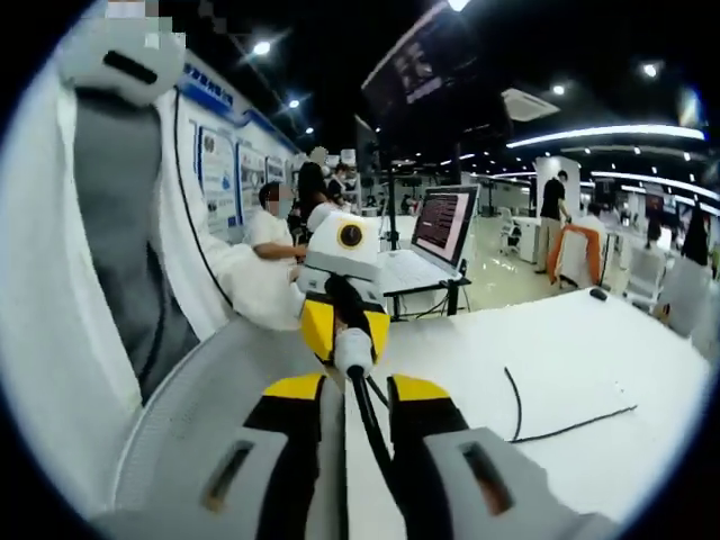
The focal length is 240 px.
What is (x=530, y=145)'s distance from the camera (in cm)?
364.3

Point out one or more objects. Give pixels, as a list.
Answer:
- thin black cable (366, 413)

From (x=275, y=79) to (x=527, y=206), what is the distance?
526.9cm

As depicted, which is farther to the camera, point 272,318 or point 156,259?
point 272,318

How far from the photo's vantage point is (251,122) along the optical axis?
232.3 centimetres

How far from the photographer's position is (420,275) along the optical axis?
62.8cm

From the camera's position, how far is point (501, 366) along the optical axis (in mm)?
434

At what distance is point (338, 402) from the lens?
0.403 metres

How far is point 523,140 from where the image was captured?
10.845 ft

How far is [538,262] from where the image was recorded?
2.812 m

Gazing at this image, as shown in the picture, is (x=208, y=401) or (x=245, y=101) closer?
(x=208, y=401)

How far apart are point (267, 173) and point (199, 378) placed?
3.442 m

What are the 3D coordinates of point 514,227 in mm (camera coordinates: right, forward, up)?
(2644, 3421, 747)

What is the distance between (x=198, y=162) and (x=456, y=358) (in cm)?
215.9

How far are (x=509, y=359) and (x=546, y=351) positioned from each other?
0.120 m

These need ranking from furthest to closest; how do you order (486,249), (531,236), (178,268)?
(486,249)
(531,236)
(178,268)

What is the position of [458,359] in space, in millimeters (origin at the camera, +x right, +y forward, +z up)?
(225, 488, -203)

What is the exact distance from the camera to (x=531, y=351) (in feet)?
1.489
